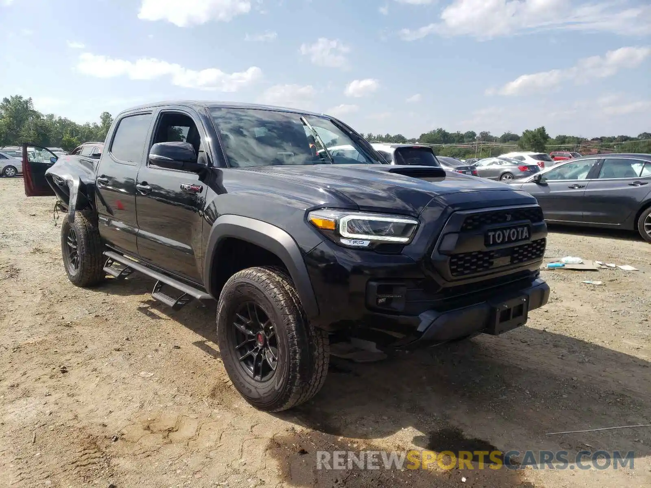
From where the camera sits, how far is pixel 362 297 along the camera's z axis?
242 centimetres

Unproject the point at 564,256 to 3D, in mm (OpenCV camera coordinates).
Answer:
(3570, 185, 7176)

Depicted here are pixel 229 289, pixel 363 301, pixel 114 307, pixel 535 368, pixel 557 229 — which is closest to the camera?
pixel 363 301

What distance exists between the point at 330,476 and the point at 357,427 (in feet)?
1.56

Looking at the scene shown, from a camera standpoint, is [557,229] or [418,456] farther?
[557,229]

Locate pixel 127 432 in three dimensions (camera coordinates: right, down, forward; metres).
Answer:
(-1.14, 1.09, 2.76)

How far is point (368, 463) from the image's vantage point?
8.25 ft

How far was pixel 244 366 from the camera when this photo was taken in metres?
3.12

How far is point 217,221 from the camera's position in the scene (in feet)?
10.3

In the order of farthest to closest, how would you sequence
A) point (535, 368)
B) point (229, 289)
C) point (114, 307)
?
point (114, 307)
point (535, 368)
point (229, 289)

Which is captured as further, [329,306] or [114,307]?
[114,307]

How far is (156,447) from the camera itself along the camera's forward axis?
8.62ft

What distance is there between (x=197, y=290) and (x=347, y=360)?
4.04 ft

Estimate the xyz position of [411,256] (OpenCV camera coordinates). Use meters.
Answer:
(0.44, 0.06, 2.45)

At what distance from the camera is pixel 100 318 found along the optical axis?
4617 millimetres

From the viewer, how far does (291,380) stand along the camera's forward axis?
105 inches

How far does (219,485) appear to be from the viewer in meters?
2.33

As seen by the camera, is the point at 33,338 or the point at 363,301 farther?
the point at 33,338

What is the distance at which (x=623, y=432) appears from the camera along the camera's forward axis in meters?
2.82

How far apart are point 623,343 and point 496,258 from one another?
227cm

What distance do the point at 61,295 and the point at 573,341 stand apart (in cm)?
518

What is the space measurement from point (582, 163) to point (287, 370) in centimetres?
865

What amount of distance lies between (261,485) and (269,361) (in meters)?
0.75
